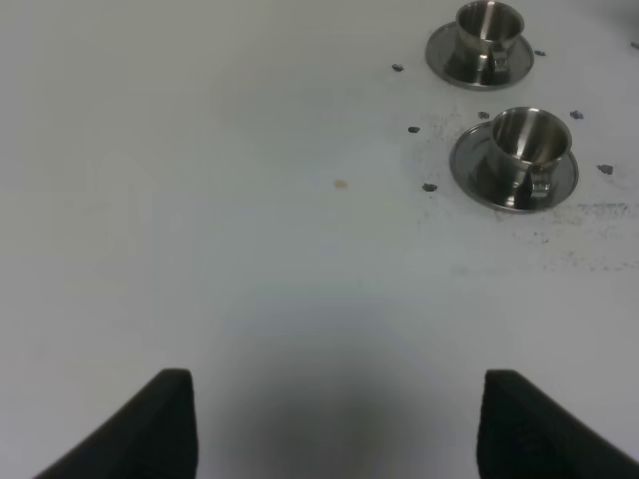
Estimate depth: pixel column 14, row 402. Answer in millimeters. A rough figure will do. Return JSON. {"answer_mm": 371}
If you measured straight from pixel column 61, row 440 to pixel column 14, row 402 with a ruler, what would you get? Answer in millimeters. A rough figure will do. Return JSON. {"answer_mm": 41}
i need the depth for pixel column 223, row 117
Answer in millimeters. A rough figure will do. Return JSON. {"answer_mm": 509}
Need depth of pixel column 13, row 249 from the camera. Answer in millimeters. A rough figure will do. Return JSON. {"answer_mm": 433}
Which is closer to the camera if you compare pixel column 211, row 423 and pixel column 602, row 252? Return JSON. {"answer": "pixel column 211, row 423"}
